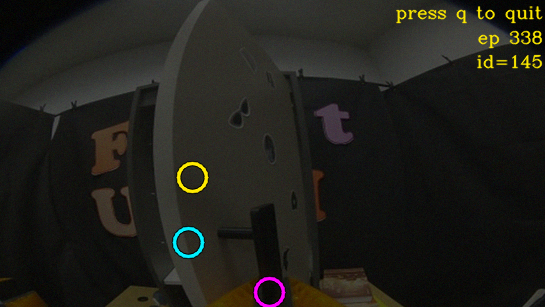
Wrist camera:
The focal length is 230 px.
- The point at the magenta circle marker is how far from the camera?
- Estimated at 3.4 inches.
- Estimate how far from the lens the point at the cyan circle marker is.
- It's roughly 2.9 inches from the lens.
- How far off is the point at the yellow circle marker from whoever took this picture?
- The point at the yellow circle marker sits about 3.3 inches away.
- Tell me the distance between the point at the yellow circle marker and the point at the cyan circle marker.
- Somewhere around 1.2 inches.
